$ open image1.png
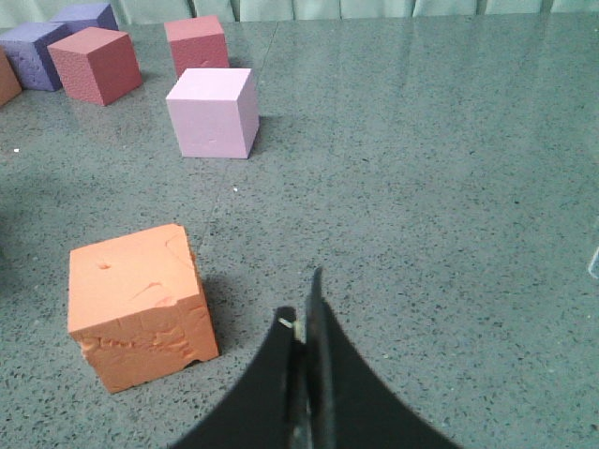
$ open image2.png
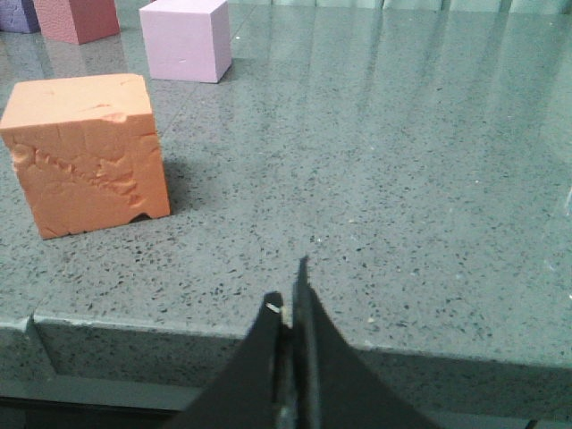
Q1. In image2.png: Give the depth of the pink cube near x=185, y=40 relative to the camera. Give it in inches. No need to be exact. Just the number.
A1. 15

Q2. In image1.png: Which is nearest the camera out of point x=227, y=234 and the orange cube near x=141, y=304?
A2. orange cube near x=141, y=304

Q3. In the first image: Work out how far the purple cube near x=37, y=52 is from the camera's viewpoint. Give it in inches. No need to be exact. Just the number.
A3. 20

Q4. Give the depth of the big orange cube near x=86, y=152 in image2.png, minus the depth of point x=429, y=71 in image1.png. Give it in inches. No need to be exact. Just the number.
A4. -13

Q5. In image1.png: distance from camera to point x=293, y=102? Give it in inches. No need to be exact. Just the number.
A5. 20

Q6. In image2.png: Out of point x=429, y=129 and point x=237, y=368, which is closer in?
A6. point x=237, y=368

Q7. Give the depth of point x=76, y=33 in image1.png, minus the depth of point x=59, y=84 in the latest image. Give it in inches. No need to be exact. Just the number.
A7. 13

